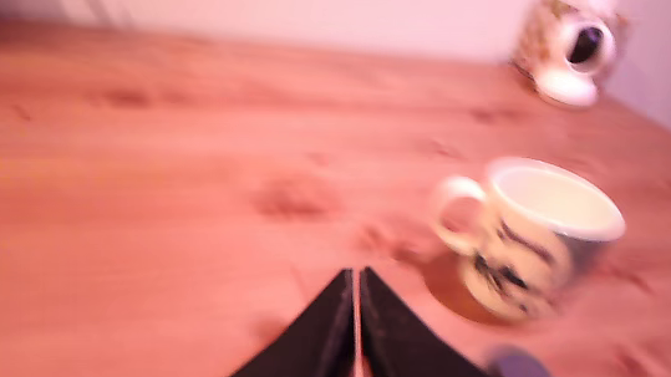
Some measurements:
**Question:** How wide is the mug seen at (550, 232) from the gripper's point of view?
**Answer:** about 4 in

